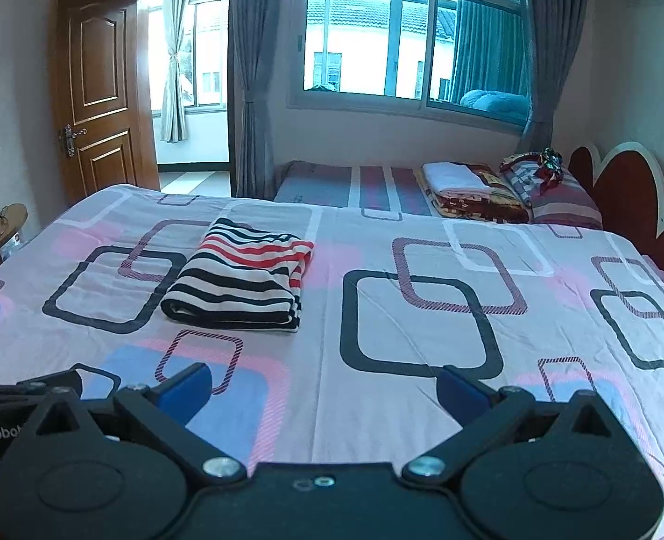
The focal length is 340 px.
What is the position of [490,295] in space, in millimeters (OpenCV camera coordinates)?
(301, 46, 614)

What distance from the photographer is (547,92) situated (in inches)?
68.85

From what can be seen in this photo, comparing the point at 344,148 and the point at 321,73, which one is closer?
the point at 344,148

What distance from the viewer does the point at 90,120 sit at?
158.2 cm

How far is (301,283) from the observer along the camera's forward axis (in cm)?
61.0

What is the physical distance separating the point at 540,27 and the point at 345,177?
5.474 ft

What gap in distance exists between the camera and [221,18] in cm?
291.8

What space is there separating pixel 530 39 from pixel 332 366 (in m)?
2.32

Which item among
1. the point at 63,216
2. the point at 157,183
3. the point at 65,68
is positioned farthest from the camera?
the point at 157,183

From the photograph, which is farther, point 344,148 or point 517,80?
point 517,80

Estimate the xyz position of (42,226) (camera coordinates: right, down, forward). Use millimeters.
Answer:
(-1676, -278, 1492)

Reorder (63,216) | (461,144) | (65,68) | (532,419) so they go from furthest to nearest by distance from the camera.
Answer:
(461,144) → (65,68) → (63,216) → (532,419)

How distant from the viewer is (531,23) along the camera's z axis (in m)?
1.49

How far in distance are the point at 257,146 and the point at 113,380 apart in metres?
1.91

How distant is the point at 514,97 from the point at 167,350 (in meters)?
2.86

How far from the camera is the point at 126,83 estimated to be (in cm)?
181.5

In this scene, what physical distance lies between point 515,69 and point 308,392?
381.8 centimetres

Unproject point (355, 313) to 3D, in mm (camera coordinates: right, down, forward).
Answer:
(37, 68, 548)

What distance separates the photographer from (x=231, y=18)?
5.367ft

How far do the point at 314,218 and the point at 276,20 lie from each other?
1640 millimetres

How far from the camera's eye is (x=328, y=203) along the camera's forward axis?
1648 millimetres

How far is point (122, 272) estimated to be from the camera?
0.60 m

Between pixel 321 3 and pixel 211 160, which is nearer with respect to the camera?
pixel 321 3
